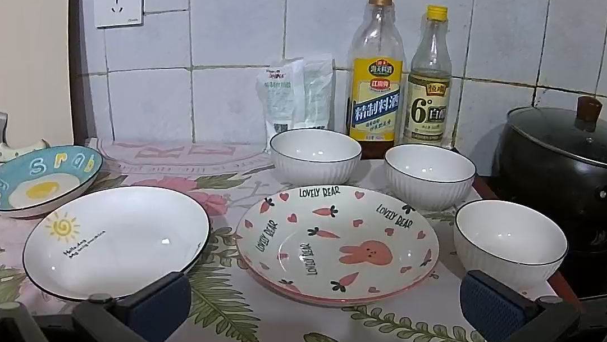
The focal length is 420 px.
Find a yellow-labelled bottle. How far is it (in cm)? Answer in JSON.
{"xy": [375, 50], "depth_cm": 59.9}
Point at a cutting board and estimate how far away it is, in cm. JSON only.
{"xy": [17, 17], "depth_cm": 53.2}
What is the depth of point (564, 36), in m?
0.653
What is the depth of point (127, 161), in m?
0.611
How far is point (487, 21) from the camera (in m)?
0.639
